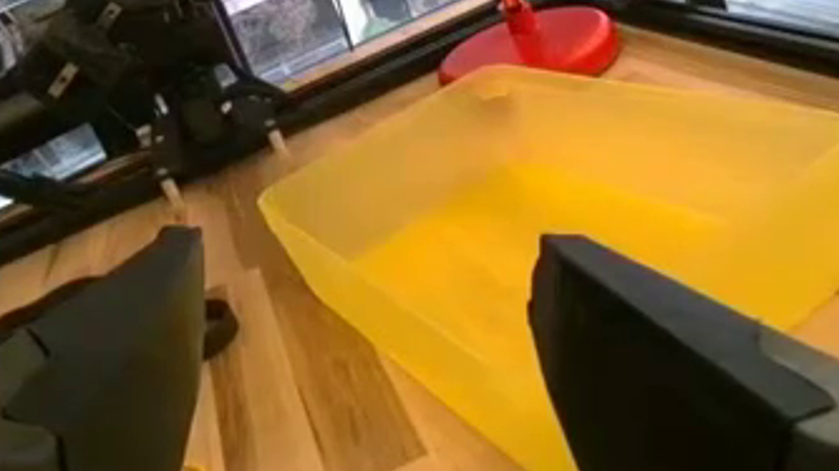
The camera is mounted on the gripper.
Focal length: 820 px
Operator: The shallow translucent yellow plastic bin at x=701, y=180 sideways from the fingers: how far? Round it. Reply in plain English.
Robot: The lateral offset of the shallow translucent yellow plastic bin at x=701, y=180 from the gripper fingertips is 19 cm to the right.
Operator: Compute the distance along the gripper's forward axis from the finger tips to the shallow translucent yellow plastic bin at x=701, y=180. Round it. Reply in plain English.
Robot: Ignoring sideways offset, the shallow translucent yellow plastic bin at x=701, y=180 is ahead of the fingertips along the tool axis by 28 cm.
